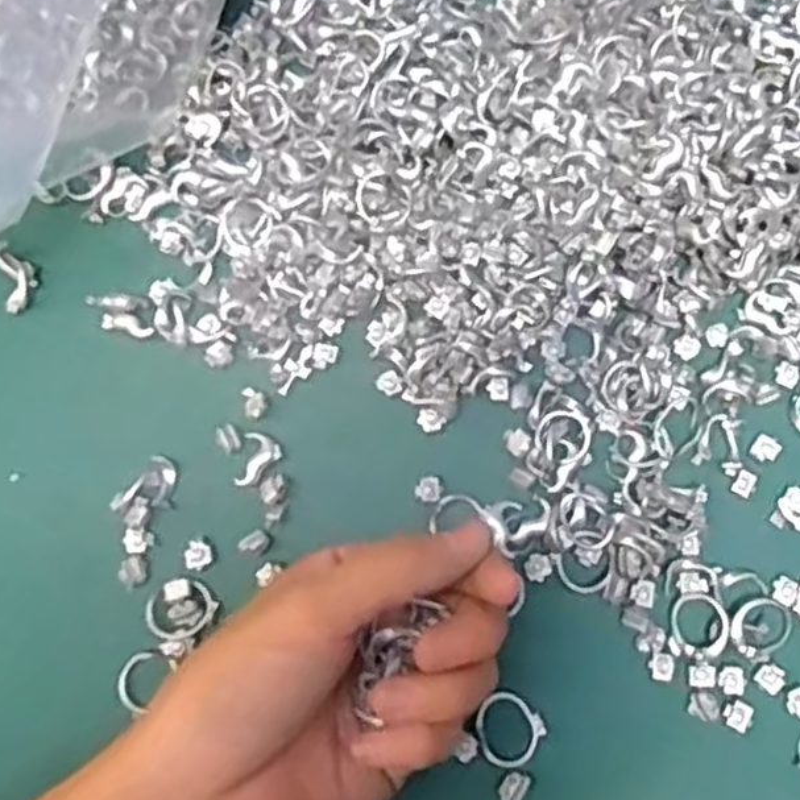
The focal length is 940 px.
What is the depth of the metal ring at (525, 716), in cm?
31.6
